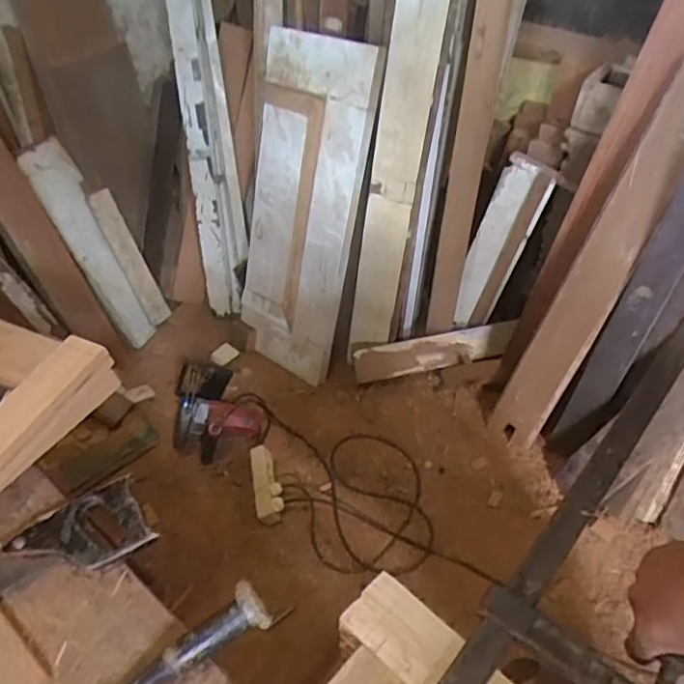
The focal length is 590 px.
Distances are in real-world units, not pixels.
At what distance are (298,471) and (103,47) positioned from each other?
4.099 feet

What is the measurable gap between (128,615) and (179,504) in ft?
2.736

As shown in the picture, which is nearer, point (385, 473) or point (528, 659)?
point (528, 659)

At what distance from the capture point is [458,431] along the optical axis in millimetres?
1588

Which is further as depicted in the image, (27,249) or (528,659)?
(27,249)

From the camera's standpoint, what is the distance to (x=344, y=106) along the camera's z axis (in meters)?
1.297

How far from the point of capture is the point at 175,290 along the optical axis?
1944mm

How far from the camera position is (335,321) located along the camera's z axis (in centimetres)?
159.3

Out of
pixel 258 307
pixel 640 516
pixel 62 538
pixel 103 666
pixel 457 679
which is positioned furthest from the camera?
pixel 258 307

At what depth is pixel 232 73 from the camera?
162.3 cm

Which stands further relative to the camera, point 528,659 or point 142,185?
point 142,185

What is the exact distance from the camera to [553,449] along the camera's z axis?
154.2 centimetres

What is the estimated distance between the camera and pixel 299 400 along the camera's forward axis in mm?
1672

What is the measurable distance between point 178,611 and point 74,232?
99.2 cm

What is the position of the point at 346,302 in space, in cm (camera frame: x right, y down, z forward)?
(1.2, -10.5, 158.3)

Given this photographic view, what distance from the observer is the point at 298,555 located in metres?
1.380

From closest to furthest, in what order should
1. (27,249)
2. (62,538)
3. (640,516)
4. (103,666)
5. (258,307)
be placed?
(103,666) < (62,538) < (640,516) < (27,249) < (258,307)

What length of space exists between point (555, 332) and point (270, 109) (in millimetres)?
879

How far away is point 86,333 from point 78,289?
0.135 m

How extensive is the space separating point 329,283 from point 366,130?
39.8cm

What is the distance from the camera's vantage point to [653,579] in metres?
0.516

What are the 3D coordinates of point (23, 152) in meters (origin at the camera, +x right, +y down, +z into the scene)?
(-0.820, -0.489, 1.523)

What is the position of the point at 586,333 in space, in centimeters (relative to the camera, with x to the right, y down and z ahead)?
(59.4, -2.0, 143.4)
